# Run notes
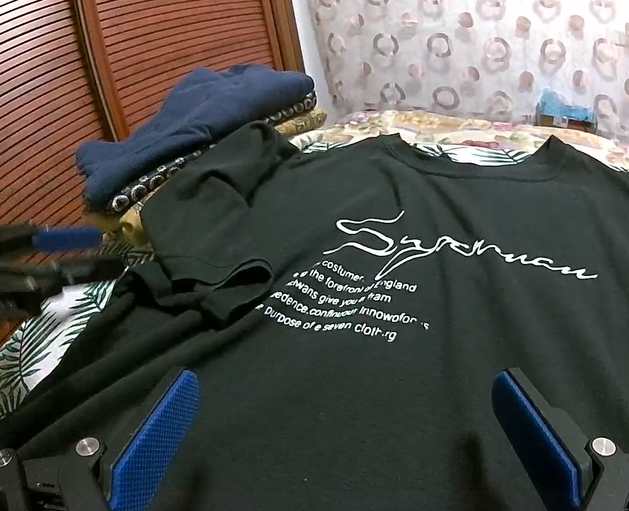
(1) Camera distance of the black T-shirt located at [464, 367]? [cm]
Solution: In camera coordinates, the black T-shirt located at [464, 367] has a depth of 17.3 cm.
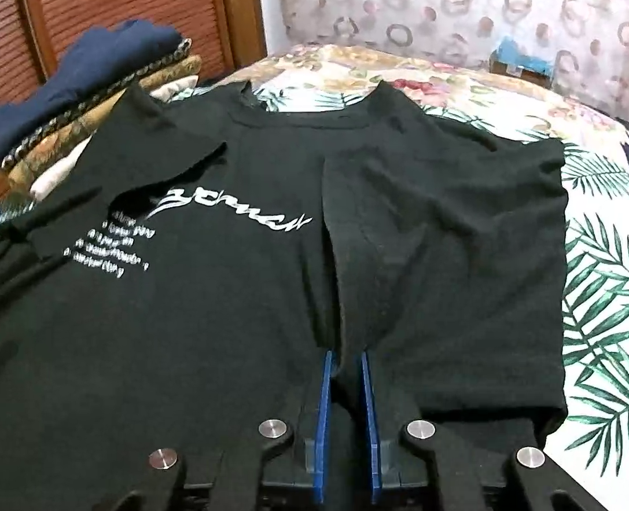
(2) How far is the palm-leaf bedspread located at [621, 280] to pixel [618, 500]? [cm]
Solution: As the crow flies, the palm-leaf bedspread located at [621, 280] to pixel [618, 500] is 13.2 cm.
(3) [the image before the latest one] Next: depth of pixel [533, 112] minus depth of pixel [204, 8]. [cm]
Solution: The distance from the camera to pixel [533, 112] minus the distance to pixel [204, 8] comes out to 63.8 cm.
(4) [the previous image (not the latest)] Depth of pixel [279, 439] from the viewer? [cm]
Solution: Measured from the camera, pixel [279, 439] is 15.9 cm away.
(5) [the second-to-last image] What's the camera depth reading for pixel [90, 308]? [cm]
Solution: Pixel [90, 308] sits 29.7 cm from the camera.
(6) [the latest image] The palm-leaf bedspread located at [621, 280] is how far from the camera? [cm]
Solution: The scene depth at the palm-leaf bedspread located at [621, 280] is 16.1 cm.
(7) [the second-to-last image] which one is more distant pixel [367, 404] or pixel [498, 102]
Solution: Of pixel [367, 404] and pixel [498, 102], the one farther from the camera is pixel [498, 102].
